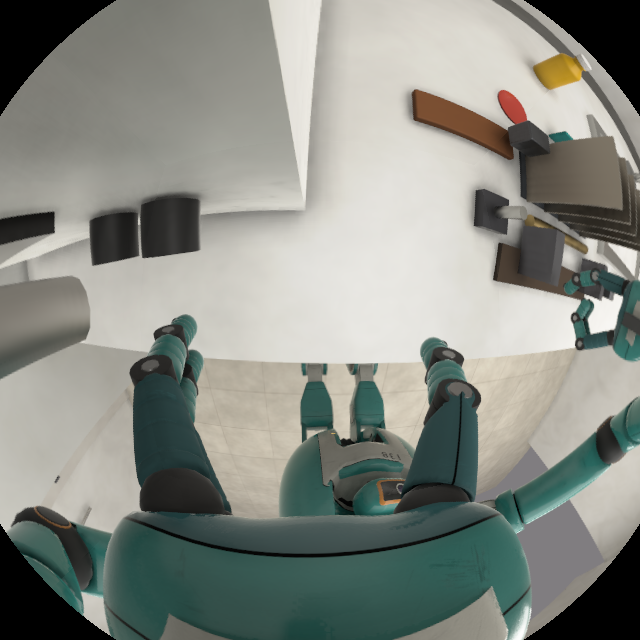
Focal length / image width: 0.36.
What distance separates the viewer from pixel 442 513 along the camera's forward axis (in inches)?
1.08

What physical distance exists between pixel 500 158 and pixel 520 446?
13.849 ft

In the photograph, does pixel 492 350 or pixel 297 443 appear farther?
pixel 297 443

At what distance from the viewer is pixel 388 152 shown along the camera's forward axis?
217mm

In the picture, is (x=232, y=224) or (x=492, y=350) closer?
(x=232, y=224)

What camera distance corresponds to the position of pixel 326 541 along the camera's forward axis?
2.2 cm

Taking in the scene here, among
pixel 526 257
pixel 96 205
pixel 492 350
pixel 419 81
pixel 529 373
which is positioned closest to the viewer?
pixel 96 205

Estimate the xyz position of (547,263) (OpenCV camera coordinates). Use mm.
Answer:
(325, -81, 203)

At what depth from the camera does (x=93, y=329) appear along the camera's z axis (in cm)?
27.9

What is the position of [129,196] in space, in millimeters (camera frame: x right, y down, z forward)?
(-103, -67, 80)

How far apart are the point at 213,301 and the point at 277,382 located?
1.24 m

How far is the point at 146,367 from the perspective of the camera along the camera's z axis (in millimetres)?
62

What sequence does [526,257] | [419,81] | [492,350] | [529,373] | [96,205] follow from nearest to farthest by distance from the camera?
[96,205]
[419,81]
[526,257]
[492,350]
[529,373]

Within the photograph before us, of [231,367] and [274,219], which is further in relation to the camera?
[231,367]

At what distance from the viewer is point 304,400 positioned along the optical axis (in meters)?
0.74

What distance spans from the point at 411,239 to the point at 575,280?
0.25 m

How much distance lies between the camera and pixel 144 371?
6.1 cm

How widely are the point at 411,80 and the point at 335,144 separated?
16.9cm

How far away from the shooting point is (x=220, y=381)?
1.41 metres

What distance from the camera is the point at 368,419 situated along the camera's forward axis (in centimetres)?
71.5

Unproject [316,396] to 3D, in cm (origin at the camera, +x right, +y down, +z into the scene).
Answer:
(-1.2, 26.2, 75.5)

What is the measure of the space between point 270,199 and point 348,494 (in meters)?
0.50

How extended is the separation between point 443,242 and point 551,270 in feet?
0.58
